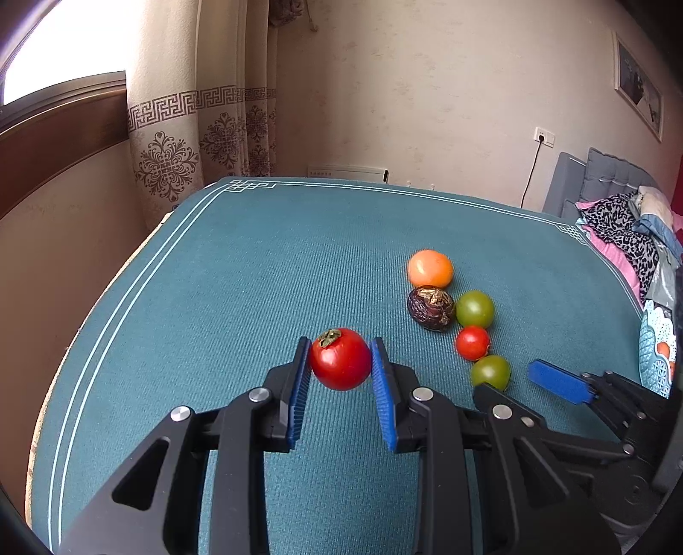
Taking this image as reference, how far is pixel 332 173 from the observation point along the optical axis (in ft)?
4.32

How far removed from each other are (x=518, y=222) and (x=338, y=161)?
107.8cm

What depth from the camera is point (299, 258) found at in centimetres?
25.0

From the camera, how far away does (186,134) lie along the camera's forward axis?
0.39m

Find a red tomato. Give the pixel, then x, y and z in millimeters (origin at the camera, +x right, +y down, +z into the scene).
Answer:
(340, 359), at (1, 33, 107)

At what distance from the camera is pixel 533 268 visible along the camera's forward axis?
27.9 centimetres

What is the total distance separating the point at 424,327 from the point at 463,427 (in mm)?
136

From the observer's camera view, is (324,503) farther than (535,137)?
No

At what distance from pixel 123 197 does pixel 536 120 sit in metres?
1.85

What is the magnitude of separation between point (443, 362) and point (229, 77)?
68.3cm

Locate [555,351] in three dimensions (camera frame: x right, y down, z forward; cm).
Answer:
(21.0, 6.8, 18.4)

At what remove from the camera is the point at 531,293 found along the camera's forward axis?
0.799 ft

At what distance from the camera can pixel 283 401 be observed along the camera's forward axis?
7.6cm

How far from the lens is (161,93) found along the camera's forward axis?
30.1cm

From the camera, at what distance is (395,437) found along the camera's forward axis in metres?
0.07

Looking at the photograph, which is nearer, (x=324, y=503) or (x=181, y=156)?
(x=324, y=503)

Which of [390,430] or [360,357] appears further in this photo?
[360,357]

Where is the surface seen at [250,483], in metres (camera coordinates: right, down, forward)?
(-0.020, 0.046, 0.044)
